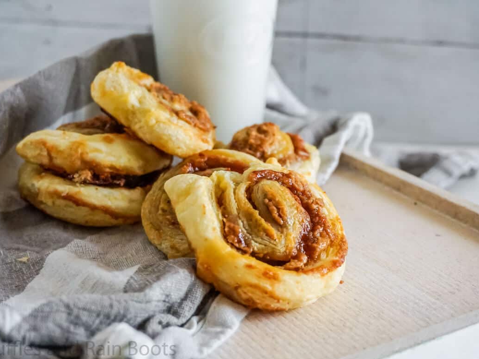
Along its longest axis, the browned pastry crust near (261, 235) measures 87mm.
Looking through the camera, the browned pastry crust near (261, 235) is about 340mm away.
